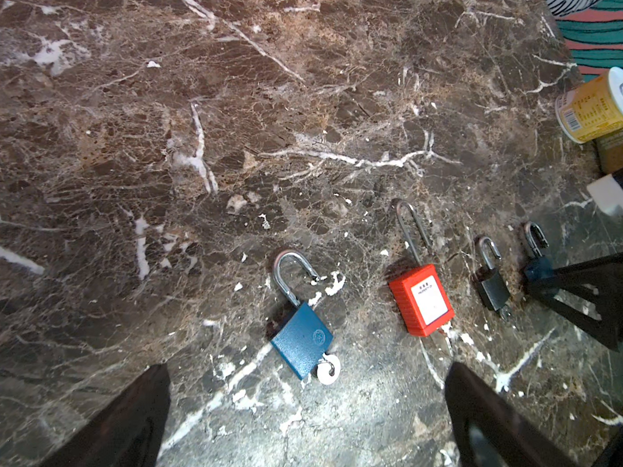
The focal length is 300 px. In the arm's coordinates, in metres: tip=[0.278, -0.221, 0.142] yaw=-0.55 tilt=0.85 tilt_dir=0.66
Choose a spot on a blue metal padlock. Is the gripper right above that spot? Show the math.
Blue metal padlock: at (302, 340)
Going straight down, the gripper lands at: (232, 344)
Gap right in the picture: about 0.046 m
Gap up in the picture: about 0.001 m
Picture right, in the arm's axes = (cos(yaw), sin(yaw)) = (cos(-0.55), sin(-0.55)) = (0.853, -0.523)
Picture up, in the arm's axes = (-sin(yaw), cos(yaw)) = (0.523, 0.853)
Move = gap right * picture right + gap up * picture up = 0.046 * (0.853, -0.523) + 0.001 * (0.523, 0.853) = (0.040, -0.023) m
Target = tip + move = (0.278, -0.221) + (0.040, -0.023) = (0.318, -0.244) m
Distance to move = sqrt(0.040^2 + (-0.023)^2) = 0.046 m
Lined up (within 0.02 m)? 0.046 >= 0.02, so no
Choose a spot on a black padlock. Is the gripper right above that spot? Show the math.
Black padlock: at (491, 287)
Going straight down, the gripper lands at: (232, 344)
Gap right in the picture: about 0.247 m
Gap up in the picture: about 0.040 m
Picture right, in the arm's axes = (cos(yaw), sin(yaw)) = (cos(-0.55), sin(-0.55)) = (0.853, -0.523)
Picture up, in the arm's axes = (-sin(yaw), cos(yaw)) = (0.523, 0.853)
Move = gap right * picture right + gap up * picture up = 0.247 * (0.853, -0.523) + 0.040 * (0.523, 0.853) = (0.232, -0.095) m
Target = tip + move = (0.278, -0.221) + (0.232, -0.095) = (0.510, -0.316) m
Distance to move = sqrt(0.232^2 + (-0.095)^2) = 0.251 m
Lined up (within 0.02 m)? 0.251 >= 0.02, so no
